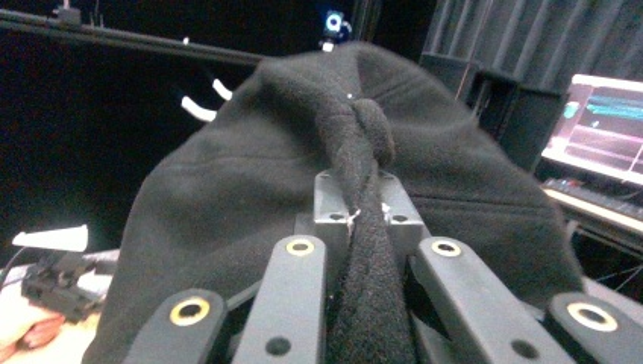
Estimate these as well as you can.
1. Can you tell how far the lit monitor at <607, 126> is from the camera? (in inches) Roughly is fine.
About 48in
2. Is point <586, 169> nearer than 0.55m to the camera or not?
No
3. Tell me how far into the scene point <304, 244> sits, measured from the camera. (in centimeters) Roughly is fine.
About 8cm
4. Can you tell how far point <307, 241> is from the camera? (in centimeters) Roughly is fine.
About 8cm
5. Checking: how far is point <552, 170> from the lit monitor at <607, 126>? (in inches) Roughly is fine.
About 9in
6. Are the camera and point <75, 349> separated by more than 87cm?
No
